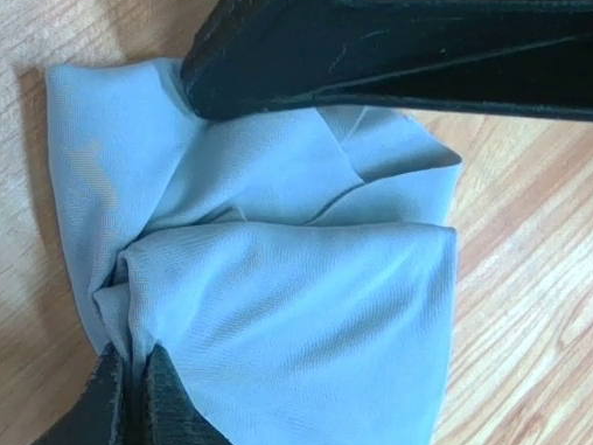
hey which is further back, the spot at 464,308 or the grey underwear at 294,306

the spot at 464,308

How far is the spot at 130,22 from where the picture was taken? Measure in centimetres.

14.3 centimetres

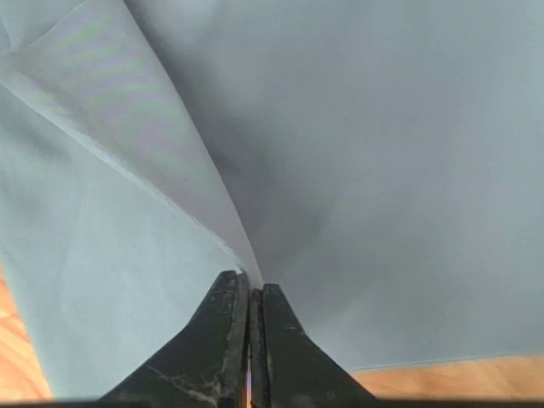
How far is the spot at 399,256 from where the picture was taken? Measure in centimetres.

18.6 centimetres

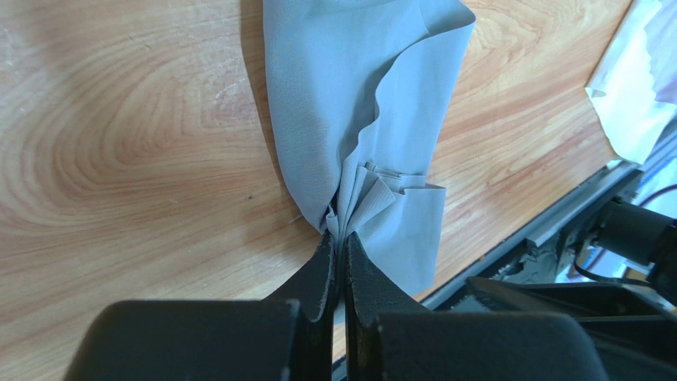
How far is the pale underwear at 636,95 from where the picture was taken? Measure in centimetres.

34.2 centimetres

